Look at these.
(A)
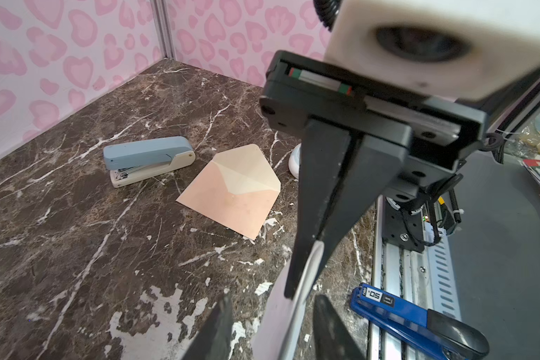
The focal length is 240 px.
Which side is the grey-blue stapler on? left
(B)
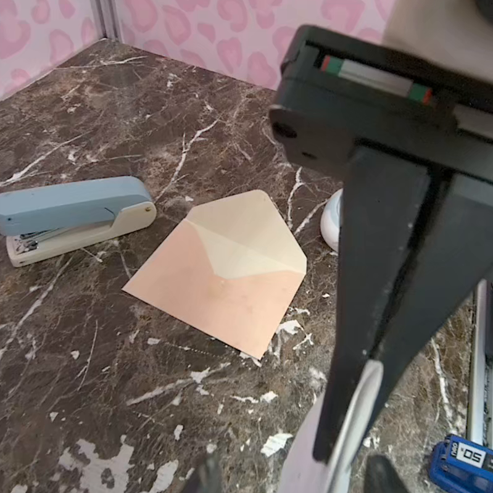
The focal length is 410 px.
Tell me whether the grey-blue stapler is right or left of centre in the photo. left
